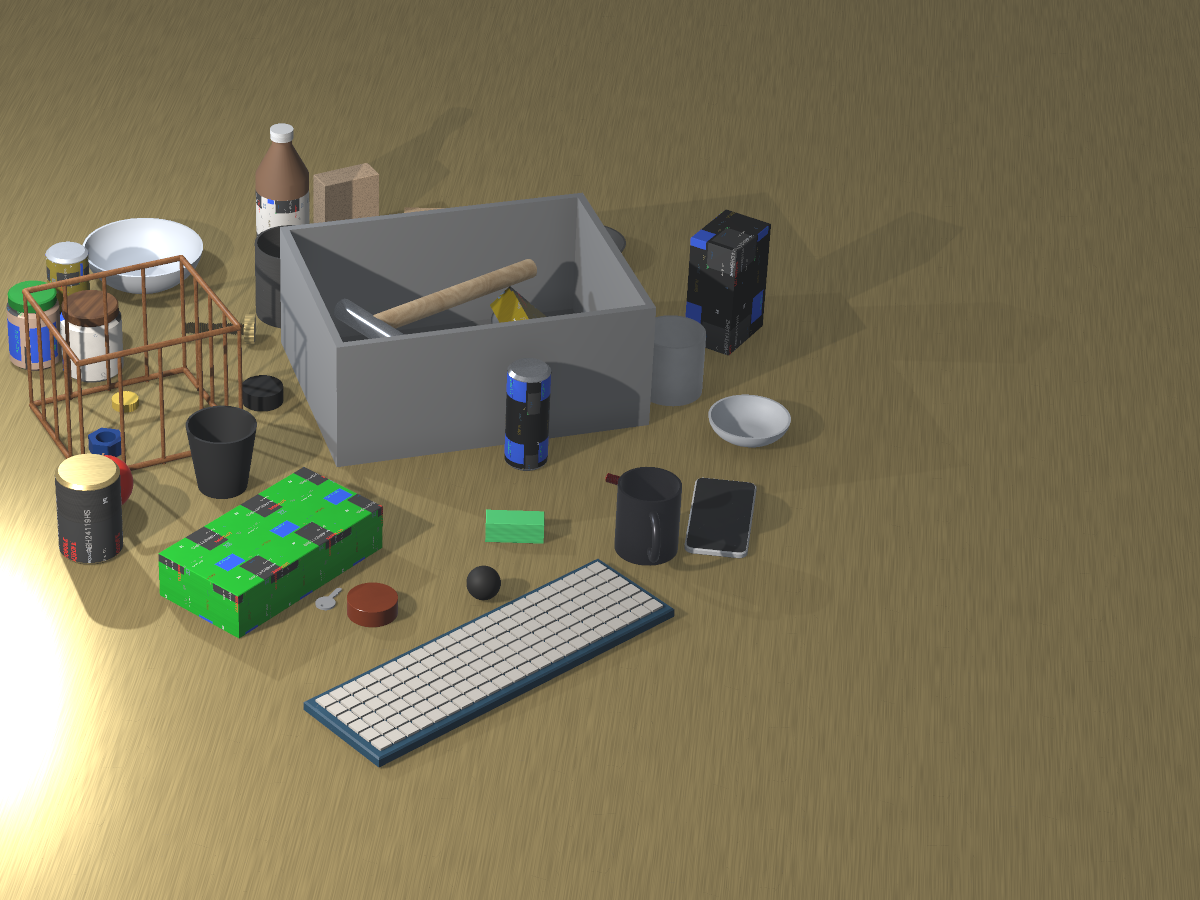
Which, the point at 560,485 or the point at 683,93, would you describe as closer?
the point at 560,485

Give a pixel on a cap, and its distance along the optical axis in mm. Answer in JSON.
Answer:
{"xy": [127, 401], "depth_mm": 4008}

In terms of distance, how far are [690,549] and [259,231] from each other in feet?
2.697

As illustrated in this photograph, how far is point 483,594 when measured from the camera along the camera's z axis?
3686 mm

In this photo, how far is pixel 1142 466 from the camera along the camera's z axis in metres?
4.006

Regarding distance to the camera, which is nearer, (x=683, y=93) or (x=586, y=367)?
(x=586, y=367)

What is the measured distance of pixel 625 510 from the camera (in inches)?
147.72

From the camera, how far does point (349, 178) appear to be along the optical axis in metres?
4.347

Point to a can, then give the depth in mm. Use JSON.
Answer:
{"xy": [527, 414], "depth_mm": 3887}

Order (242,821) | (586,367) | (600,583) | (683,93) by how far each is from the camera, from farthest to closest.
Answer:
(683,93) → (586,367) → (600,583) → (242,821)

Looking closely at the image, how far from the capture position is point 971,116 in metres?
4.786

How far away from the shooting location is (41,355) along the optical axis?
3.916 m

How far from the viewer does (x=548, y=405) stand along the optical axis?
3900 mm

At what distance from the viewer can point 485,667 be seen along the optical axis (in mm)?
3572

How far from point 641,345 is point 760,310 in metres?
0.309

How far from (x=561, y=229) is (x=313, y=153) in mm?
560

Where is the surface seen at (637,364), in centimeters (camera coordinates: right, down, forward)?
(4.6, -10.5, 398.1)

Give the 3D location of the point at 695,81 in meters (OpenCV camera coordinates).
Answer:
(0.143, -0.552, 4.843)

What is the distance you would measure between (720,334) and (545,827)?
0.990 metres
